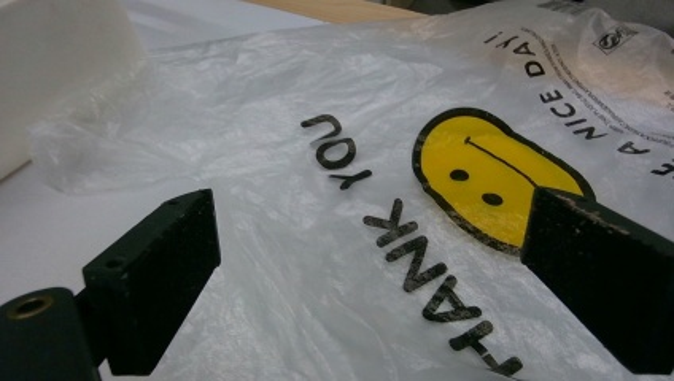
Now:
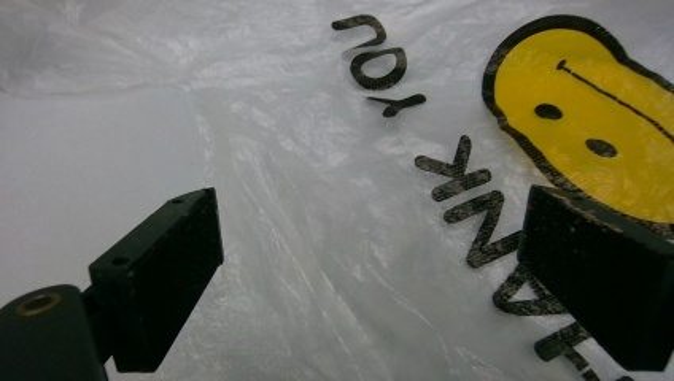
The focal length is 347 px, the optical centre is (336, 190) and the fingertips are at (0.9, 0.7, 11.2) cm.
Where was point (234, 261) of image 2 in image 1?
[239, 302]
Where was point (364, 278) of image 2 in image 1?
[329, 303]
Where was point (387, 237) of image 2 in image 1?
[344, 274]
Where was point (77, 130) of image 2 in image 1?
[118, 217]
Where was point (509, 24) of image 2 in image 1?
[425, 116]
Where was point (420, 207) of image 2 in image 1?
[368, 252]
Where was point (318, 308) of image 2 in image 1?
[300, 328]
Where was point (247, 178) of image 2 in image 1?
[245, 242]
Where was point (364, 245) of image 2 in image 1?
[328, 281]
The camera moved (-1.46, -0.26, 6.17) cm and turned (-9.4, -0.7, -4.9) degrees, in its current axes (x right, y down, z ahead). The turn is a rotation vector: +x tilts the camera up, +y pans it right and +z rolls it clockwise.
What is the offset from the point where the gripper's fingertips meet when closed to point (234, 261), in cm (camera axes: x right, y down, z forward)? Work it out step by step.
Match in image 1: (239, 302)
Lens distortion: small
Without the rotation = (239, 302) rotated by (9.4, 0.7, 4.9) degrees = (240, 234)
Disparity in y = 234 - 261 = -27 px
Pixels from centre = 234 - 190 = 44 px
Depth = (focal length · move down - pixels from centre · move ahead) / disparity = (347 · (-0.26) - 44 · 6.17) / (-27) = (-90.22 - 271.48) / (-27) = -361.7 / (-27) = 13.4 cm
Right of the camera = (x - centre x) · depth / focal length = (234 - 336) · 13.4 / 347 = -3.9 cm
Down from the camera = (y - centre y) · depth / focal length = (261 - 190) · 13.4 / 347 = 2.7 cm
From the fingertips = (right, down, depth) - fingertips = (-3.9, 2.7, 13.4) - (0.9, 0.7, 11.2) = (-4.8, 2.0, 2.2) cm
Would the fingertips close on that exact spot? no
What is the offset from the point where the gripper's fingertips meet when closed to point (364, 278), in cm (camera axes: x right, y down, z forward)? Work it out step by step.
Match in image 1: (329, 303)
Lens distortion: small
Without the rotation = (329, 303) rotated by (9.4, 0.7, 4.9) degrees = (327, 242)
Disparity in x = 327 - 364 = -37 px
Pixels from centre = 327 - 336 = -9 px
Depth = (focal length · move right - pixels from centre · move ahead) / disparity = (347 · (-1.46) - (-9) · 6.17) / (-37) = (-506.62 - (-55.53)) / (-37) = -451.09 / (-37) = 12.2 cm
Right of the camera = (x - centre x) · depth / focal length = (364 - 336) · 12.2 / 347 = 1.0 cm
Down from the camera = (y - centre y) · depth / focal length = (278 - 190) · 12.2 / 347 = 3.1 cm
From the fingertips = (right, down, depth) - fingertips = (1.0, 3.1, 12.2) - (0.9, 0.7, 11.2) = (0.1, 2.4, 1.0) cm
Would the fingertips close on that exact spot? no
